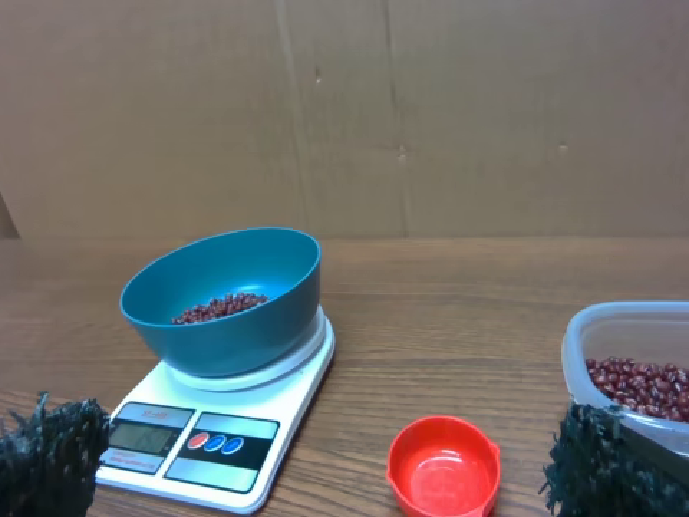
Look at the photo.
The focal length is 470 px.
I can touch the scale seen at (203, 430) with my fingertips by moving 9.8 centimetres left, 18.6 centimetres down and 18.4 centimetres forward.
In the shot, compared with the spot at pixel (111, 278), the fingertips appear lower.
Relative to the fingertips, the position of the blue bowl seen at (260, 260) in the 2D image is higher.
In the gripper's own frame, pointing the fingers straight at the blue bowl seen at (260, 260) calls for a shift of 7.7 centimetres left and 12.6 centimetres down.
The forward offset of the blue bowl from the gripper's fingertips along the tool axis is 35.0 centimetres.
